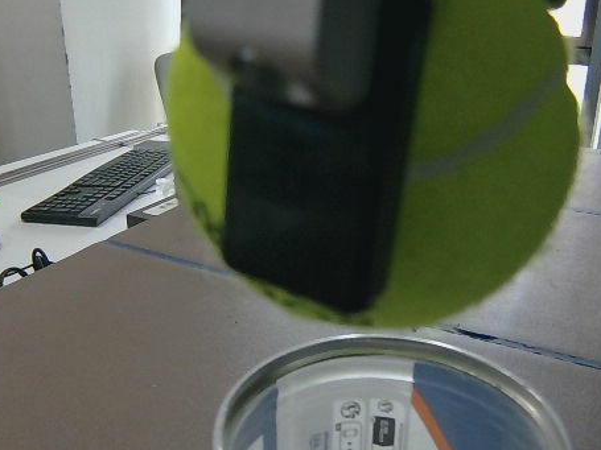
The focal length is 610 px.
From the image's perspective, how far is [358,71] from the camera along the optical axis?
0.08 metres

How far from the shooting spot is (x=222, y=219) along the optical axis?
10.4 cm

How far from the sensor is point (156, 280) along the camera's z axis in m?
0.67

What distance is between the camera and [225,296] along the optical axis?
631 mm

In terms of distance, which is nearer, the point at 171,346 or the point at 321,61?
the point at 321,61

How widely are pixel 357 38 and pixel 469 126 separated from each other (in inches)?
1.00

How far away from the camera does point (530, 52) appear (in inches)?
3.74

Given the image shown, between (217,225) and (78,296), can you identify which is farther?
(78,296)

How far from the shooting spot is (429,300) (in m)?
0.11

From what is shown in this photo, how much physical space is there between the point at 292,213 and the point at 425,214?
22mm

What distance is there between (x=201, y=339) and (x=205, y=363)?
0.04 m

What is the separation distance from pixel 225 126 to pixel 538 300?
580 millimetres

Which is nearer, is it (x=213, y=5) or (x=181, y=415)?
(x=213, y=5)

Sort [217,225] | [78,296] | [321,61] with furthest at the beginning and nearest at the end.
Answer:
[78,296], [217,225], [321,61]

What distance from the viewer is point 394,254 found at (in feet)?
0.33

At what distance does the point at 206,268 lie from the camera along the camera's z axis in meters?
0.69

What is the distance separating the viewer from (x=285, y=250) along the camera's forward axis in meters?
0.10

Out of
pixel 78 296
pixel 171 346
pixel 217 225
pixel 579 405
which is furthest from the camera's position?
pixel 78 296

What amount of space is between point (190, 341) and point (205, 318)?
0.04 m

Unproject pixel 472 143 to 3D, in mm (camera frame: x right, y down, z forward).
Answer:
(28, -13, 97)

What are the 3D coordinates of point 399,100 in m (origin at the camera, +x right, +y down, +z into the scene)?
(0.014, -0.018, 0.086)

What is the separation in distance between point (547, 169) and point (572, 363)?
47.0cm

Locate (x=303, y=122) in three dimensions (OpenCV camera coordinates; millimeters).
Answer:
(0, -15, 91)
